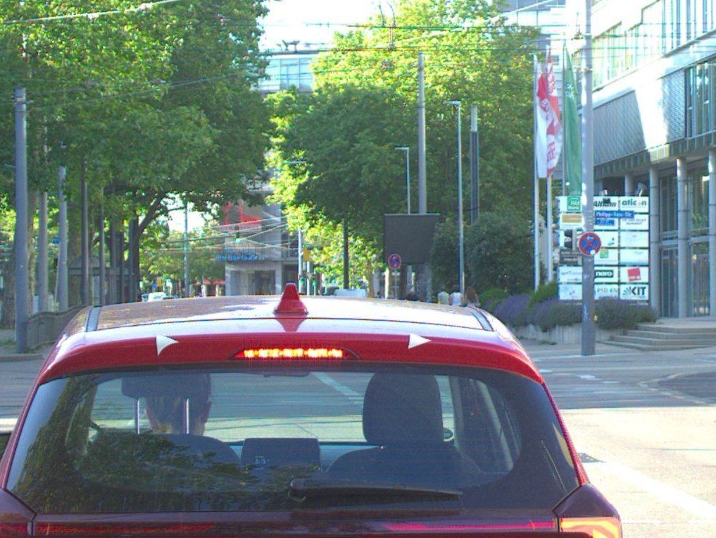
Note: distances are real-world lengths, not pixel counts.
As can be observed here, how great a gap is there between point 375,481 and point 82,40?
58320 millimetres

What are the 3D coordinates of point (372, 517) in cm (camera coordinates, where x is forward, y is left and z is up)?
(516, -3, -53)

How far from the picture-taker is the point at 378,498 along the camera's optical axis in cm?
521

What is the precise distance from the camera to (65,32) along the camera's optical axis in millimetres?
62190

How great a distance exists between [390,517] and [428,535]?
0.30 feet

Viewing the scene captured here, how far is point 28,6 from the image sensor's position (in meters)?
62.8

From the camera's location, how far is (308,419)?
5.28 metres

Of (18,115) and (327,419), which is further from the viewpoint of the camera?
(18,115)

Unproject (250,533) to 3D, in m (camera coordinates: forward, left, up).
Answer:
(5.16, 0.23, -0.56)

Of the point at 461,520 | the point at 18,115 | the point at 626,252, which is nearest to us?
the point at 461,520

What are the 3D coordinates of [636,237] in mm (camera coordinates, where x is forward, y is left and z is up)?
(68620, -7945, 877)

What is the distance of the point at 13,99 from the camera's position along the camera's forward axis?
6382cm

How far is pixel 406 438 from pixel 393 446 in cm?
108

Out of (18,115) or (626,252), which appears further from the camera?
(626,252)

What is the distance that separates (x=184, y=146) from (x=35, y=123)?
3984mm

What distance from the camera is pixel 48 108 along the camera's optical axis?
65814 mm

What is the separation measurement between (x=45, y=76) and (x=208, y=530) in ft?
194

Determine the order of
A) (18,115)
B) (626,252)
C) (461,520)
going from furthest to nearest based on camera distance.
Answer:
(626,252)
(18,115)
(461,520)

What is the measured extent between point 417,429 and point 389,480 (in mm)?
208

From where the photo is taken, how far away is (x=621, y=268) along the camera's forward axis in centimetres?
6860

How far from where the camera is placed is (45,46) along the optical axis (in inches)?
2544

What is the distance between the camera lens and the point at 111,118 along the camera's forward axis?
65135 mm
